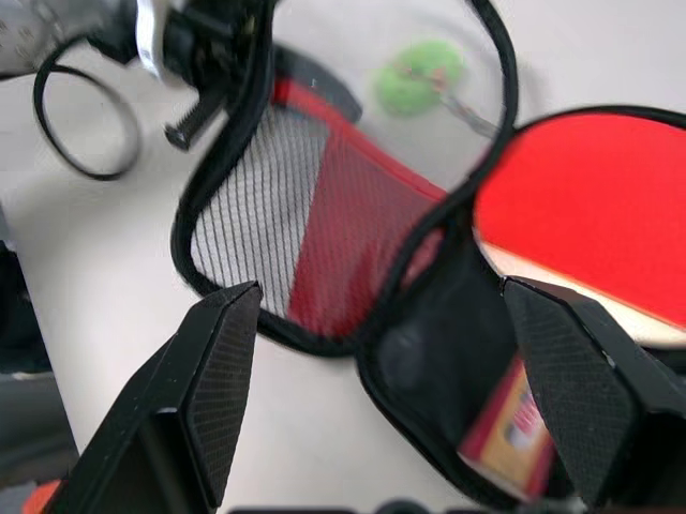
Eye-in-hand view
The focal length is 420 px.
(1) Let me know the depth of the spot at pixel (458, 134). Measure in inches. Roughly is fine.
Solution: The spot at pixel (458, 134) is at a depth of 12 in.
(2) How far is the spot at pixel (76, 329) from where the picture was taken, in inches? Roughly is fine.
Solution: The distance from the camera to the spot at pixel (76, 329) is 10 in.
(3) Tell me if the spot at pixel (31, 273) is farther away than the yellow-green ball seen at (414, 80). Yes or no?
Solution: No
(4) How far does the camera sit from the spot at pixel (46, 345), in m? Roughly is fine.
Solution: Measured from the camera, the spot at pixel (46, 345) is 0.25 m away.
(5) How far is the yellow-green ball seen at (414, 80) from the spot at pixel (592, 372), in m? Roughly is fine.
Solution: Taking depth into account, the yellow-green ball seen at (414, 80) and the spot at pixel (592, 372) are 0.32 m apart.
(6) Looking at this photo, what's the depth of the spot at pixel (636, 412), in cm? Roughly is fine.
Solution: Relative to the camera, the spot at pixel (636, 412) sits at a depth of 6 cm.
